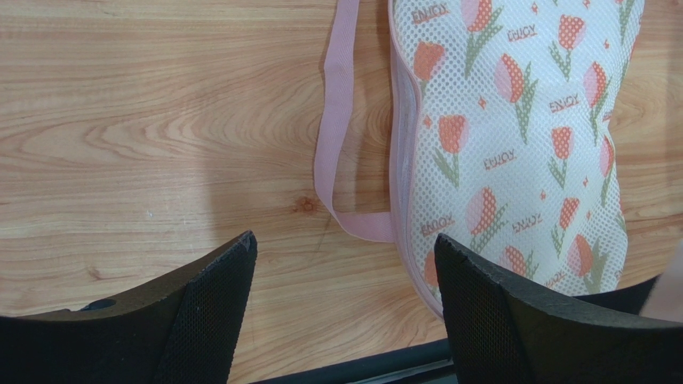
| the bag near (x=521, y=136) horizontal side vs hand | right |
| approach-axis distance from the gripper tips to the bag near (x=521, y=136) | 0.085 m |
